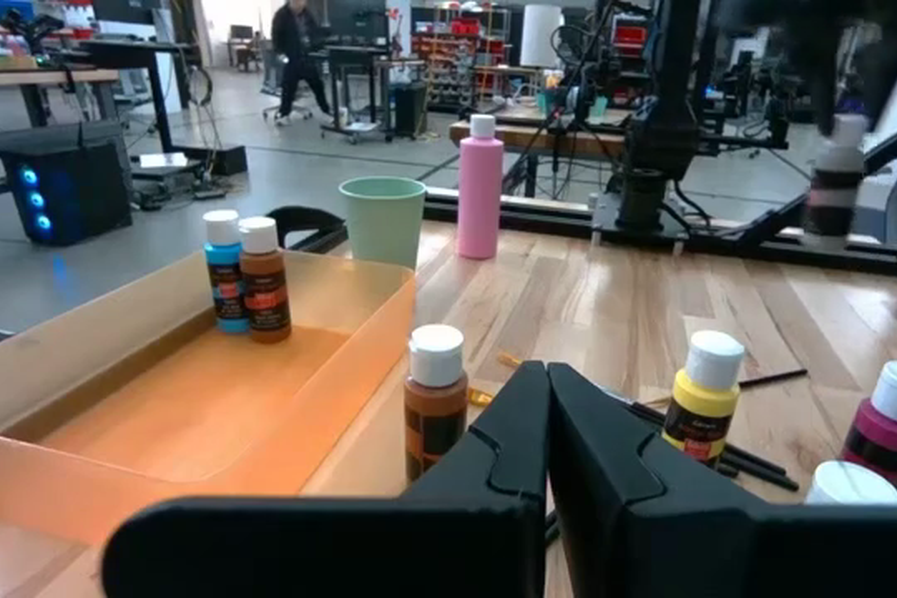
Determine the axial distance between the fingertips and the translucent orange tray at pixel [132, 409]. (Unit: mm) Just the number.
195
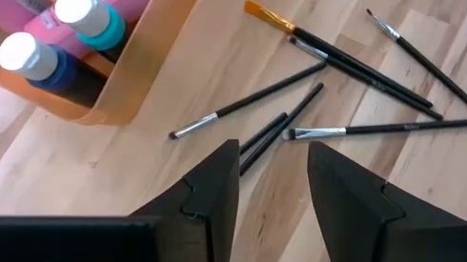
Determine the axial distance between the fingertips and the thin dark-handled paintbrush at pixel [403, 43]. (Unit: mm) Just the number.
169
